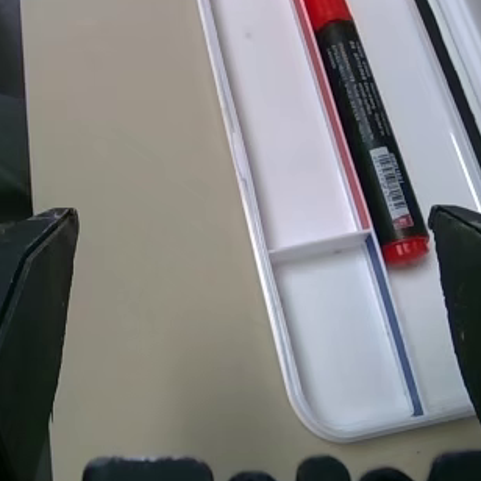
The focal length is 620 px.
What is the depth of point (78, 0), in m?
0.269
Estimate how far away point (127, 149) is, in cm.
24.1
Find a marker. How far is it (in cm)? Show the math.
Position in the image: (399, 225)
Opposite edges: (341, 121), (383, 106)
Size in the image = sqrt((383 - 341)^2 + (121 - 106)^2) = 45 px
Physical size: about 1.6 cm
Distance = focal length * physical size / size in the image = 620 * 1.6 / 45 = 22.0 cm
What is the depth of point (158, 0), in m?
0.267
